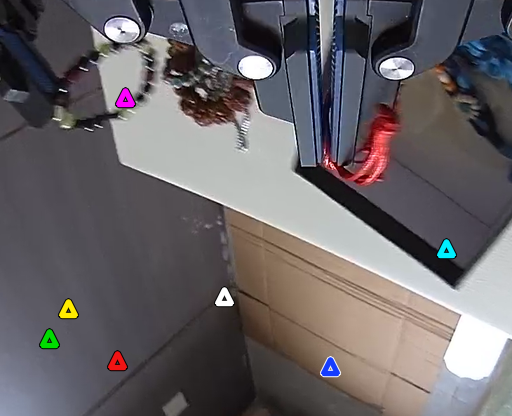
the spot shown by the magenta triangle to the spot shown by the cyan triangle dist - 33.4 centimeters.
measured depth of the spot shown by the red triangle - 105.4 centimeters.
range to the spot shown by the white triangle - 134.2 centimeters.
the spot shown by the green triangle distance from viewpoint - 86.7 centimeters.
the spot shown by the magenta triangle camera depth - 40.9 centimeters.
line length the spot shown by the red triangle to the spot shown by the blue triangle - 63.2 centimeters.
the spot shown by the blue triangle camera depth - 123.9 centimeters.
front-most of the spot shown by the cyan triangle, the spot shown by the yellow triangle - The spot shown by the cyan triangle.
